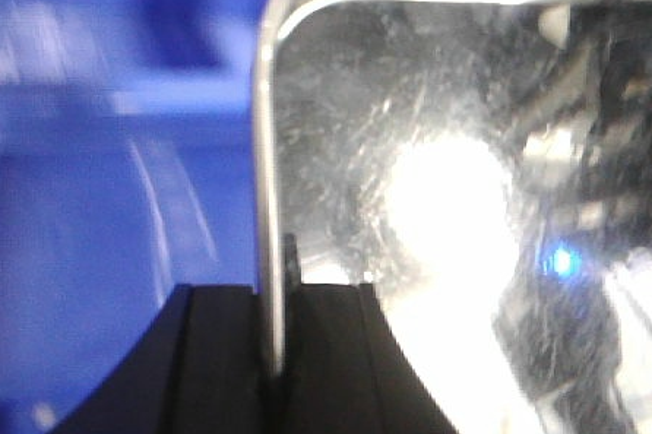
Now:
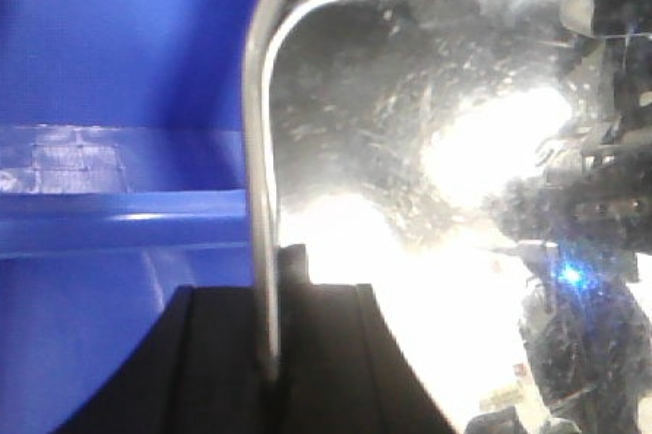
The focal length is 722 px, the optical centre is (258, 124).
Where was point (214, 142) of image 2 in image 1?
[202, 37]
